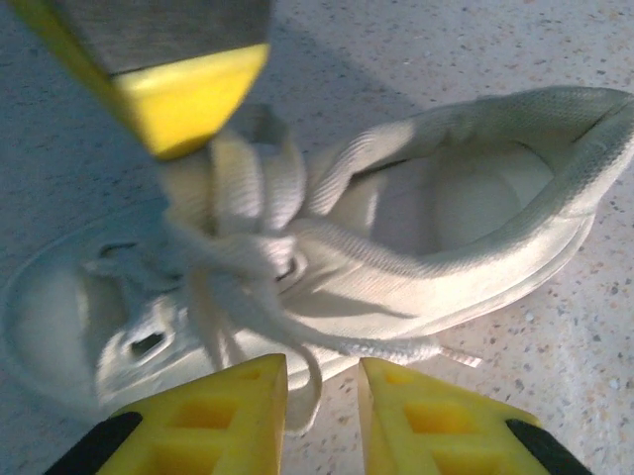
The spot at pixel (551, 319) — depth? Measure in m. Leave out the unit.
0.172
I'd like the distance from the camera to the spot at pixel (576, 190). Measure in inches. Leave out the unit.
4.1
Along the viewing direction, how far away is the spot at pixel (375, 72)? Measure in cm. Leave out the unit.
21.6
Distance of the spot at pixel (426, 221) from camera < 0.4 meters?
Yes
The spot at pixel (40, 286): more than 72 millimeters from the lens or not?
Yes
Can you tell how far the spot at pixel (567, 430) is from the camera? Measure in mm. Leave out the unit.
160
